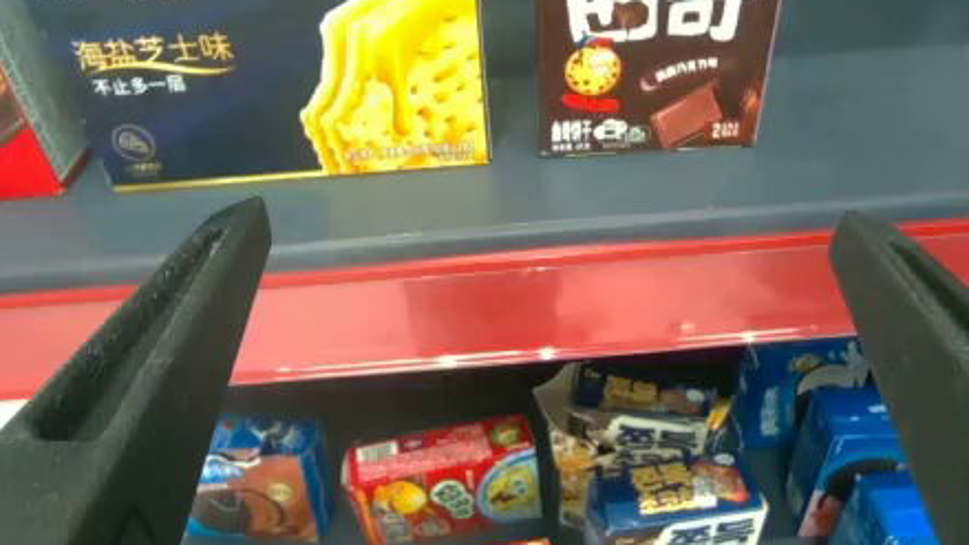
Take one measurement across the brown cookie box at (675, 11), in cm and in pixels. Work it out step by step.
Physical span ≈ 9.1 cm
Opposite edges: (537, 11), (778, 11)
Span in the image = 778 − 537 = 241 px
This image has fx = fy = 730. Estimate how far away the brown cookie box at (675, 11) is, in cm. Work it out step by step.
Distance from the camera = focal length × physical span ÷ span in the image = 730 × 9.1 ÷ 241 = 27.6 cm
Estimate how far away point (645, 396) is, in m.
0.534
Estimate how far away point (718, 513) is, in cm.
47.0
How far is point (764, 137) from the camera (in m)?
0.307
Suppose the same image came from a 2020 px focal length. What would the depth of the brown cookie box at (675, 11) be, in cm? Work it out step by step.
Distance from the camera = focal length × physical span ÷ span in the image = 2020 × 9.1 ÷ 241 = 76.3 cm
